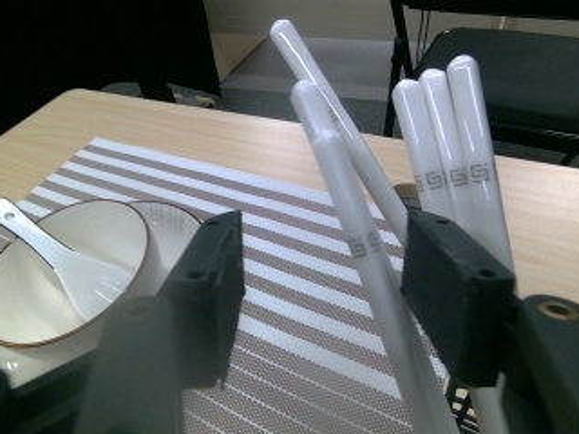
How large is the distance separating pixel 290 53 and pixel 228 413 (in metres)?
0.222

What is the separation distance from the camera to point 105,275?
0.934ft

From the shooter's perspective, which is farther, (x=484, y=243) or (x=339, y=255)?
(x=339, y=255)

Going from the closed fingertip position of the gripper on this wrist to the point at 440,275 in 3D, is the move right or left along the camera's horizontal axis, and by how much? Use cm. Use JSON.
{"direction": "right", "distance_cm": 2.1}

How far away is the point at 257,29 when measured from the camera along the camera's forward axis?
1.649 meters

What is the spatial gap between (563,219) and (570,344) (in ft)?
1.002

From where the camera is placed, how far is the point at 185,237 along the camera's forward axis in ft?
1.080

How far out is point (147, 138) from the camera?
480 mm

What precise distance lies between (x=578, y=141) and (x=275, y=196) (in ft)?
2.175

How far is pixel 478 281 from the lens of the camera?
6.7 cm

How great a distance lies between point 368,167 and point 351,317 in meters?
0.185

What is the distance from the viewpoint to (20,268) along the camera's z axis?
0.282 metres

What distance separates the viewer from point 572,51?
0.868m

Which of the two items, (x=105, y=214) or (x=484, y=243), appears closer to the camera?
(x=484, y=243)

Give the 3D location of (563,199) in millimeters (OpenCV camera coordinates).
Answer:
(226, -14, 321)

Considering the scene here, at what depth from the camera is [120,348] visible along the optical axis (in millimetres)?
61

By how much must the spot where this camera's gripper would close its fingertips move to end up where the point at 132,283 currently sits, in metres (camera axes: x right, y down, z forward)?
(-0.103, 0.034, 0.123)

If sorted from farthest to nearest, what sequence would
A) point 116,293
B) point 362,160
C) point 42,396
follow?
point 116,293 → point 362,160 → point 42,396

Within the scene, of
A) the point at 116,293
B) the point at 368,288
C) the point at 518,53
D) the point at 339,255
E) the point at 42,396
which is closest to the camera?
the point at 42,396

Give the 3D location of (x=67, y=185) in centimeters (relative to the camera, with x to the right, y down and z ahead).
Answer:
(-24.9, -3.6, 44.0)

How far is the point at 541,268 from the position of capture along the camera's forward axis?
0.283 meters

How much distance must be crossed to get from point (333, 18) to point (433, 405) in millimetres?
1588

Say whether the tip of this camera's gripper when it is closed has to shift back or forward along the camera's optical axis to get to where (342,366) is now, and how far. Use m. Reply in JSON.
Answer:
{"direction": "forward", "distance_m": 0.146}

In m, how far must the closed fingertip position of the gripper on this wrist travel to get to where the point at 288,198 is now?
0.260

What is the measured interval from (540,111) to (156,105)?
701 millimetres

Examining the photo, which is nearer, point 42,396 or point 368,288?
point 42,396

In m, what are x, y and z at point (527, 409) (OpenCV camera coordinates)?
(0.039, 0.032, 0.064)
